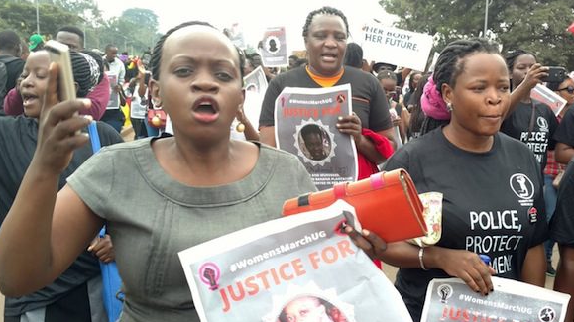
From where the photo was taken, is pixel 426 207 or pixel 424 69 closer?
pixel 426 207

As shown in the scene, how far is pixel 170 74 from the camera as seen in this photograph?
154 centimetres

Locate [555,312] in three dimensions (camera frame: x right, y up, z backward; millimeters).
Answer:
(914, -516, -1982)

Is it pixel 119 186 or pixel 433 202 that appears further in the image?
pixel 433 202

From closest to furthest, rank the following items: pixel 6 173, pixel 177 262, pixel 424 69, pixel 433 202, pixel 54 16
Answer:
pixel 177 262 < pixel 433 202 < pixel 6 173 < pixel 424 69 < pixel 54 16

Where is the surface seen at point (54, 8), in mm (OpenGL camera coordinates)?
(-21292, 13981, -57201)

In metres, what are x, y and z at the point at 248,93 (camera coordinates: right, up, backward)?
(-0.34, 0.61, -5.47)

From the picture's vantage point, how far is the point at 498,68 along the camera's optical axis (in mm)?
2213

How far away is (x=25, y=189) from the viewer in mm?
1257

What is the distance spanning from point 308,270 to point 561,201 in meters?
1.27

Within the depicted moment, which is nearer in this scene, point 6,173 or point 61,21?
point 6,173

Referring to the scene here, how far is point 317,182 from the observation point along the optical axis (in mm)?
3542

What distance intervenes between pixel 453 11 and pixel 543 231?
47861mm

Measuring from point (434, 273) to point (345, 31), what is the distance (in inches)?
83.8

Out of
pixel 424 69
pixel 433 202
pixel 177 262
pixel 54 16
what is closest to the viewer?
pixel 177 262

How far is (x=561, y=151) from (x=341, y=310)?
3944mm

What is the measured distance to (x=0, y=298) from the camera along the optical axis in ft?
16.6

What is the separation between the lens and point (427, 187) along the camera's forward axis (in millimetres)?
2178

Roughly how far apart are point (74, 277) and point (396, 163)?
4.39 feet

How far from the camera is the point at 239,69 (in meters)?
1.63

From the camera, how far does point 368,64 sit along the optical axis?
7298mm

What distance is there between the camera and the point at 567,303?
200 cm

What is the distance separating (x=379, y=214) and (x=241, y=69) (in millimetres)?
566
